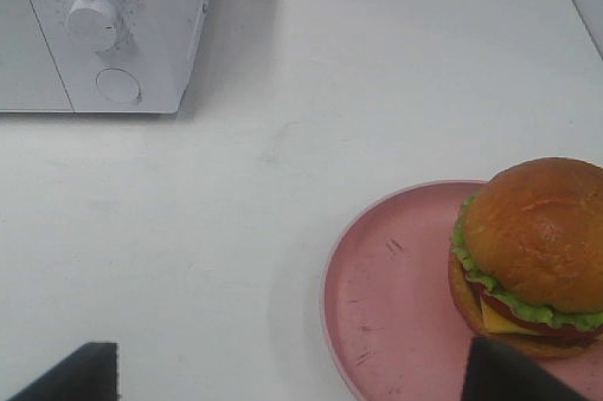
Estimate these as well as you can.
Question: Sorting detections by x descending, would the round pink plate near column 397, row 324 come after or before an object sitting exactly at the image centre?
Answer: before

Question: Is the strip of image to the left of the round pink plate near column 397, row 324 narrower than the strip to its right?
Answer: no

